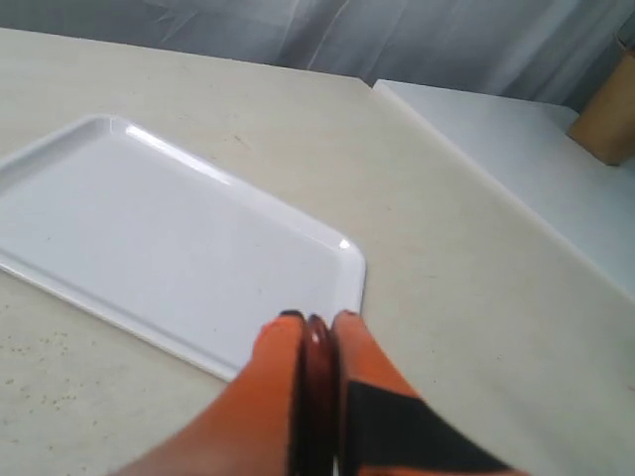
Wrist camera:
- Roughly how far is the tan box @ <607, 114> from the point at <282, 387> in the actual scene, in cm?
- 152.0 centimetres
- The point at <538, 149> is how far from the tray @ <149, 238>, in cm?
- 98.7 centimetres
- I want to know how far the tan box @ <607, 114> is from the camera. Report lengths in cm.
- 133.8 centimetres
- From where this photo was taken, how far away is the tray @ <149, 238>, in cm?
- 33.3 centimetres
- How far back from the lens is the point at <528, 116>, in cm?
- 134.5 centimetres
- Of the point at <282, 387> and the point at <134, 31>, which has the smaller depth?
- The point at <282, 387>
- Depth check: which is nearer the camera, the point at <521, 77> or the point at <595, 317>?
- The point at <595, 317>
